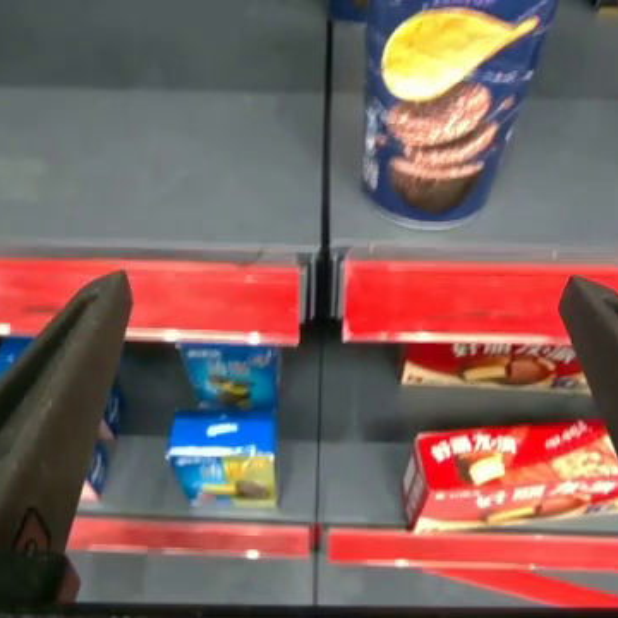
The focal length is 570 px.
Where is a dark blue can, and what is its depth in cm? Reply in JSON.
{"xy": [452, 48], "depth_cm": 22.6}
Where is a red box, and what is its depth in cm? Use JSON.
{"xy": [493, 474], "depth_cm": 51.7}
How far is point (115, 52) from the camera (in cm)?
39.6
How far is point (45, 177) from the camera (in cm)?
31.2
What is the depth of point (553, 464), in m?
0.520
